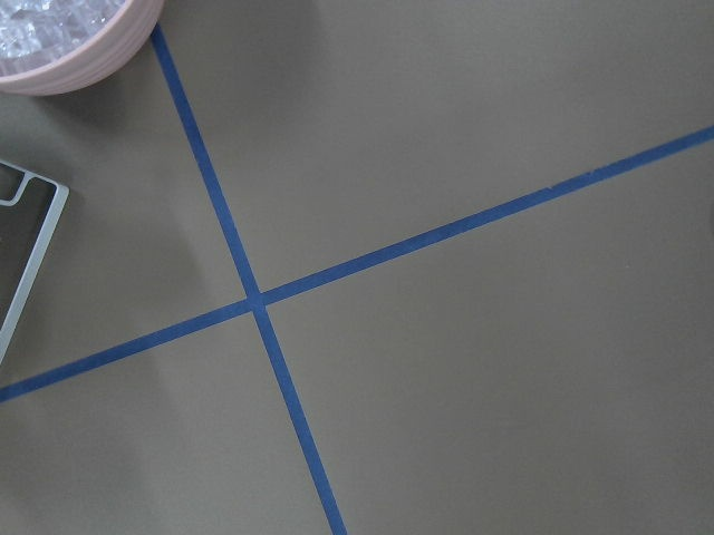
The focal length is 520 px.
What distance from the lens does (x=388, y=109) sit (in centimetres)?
38.3

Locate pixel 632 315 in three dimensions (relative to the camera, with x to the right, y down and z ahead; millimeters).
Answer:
(203, 34, 384)

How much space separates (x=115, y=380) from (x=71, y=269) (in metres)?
0.086

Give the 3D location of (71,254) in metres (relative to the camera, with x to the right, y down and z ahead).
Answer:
(-0.206, -0.011, 0.374)

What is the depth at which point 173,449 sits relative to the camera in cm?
37.2

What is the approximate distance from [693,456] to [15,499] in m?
0.495

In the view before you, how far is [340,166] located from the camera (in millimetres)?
381

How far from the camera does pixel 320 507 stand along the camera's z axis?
1.228 feet

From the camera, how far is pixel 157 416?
1.223ft

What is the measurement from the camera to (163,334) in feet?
1.229

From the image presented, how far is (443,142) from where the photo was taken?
384 millimetres

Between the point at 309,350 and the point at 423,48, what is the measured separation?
239 millimetres

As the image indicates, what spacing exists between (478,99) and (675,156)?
6.10 inches

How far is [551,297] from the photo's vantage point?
383mm

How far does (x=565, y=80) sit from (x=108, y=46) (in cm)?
31.3

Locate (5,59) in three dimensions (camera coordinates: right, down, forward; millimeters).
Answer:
(-220, -132, 321)

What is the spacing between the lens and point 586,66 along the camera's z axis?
0.388 metres

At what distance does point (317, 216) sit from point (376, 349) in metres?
0.106
